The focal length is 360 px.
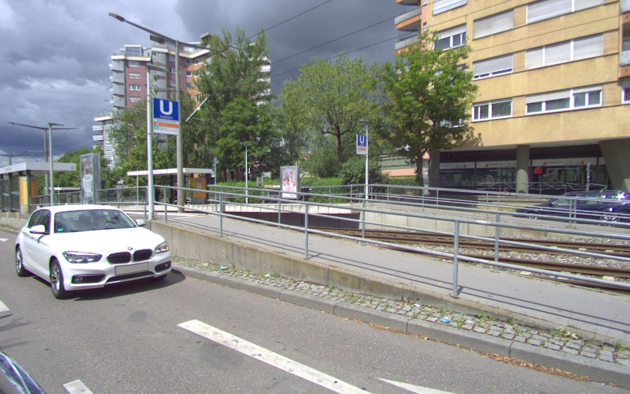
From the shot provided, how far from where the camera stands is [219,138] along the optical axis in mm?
58148

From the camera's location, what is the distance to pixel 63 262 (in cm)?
524

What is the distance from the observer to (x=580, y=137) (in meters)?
21.3

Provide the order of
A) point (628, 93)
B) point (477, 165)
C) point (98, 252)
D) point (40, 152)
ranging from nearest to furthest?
point (98, 252) < point (628, 93) < point (477, 165) < point (40, 152)

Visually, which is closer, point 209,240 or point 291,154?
point 209,240

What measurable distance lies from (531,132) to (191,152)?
45.0 metres

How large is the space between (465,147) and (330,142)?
25281 mm

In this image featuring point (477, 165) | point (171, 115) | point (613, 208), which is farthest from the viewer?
point (477, 165)

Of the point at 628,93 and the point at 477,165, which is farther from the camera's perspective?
the point at 477,165

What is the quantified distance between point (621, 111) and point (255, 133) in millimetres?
37860

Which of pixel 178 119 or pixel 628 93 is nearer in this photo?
pixel 178 119

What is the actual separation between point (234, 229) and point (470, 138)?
21.7m

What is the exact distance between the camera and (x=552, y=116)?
22160 millimetres

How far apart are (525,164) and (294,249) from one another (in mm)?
22706

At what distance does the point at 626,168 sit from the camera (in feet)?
68.7

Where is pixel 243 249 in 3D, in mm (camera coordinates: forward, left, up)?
(6688, 1346, -954)

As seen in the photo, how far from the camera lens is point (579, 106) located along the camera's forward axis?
70.2 feet

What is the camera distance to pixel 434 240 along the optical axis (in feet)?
36.4

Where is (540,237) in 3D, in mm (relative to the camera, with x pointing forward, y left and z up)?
(11858, -7249, -1251)

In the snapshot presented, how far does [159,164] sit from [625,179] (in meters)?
51.5

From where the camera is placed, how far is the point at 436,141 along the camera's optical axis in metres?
24.2

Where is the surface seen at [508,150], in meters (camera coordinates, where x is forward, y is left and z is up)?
(27.32, -14.44, 3.40)

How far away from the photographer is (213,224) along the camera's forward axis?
8995mm
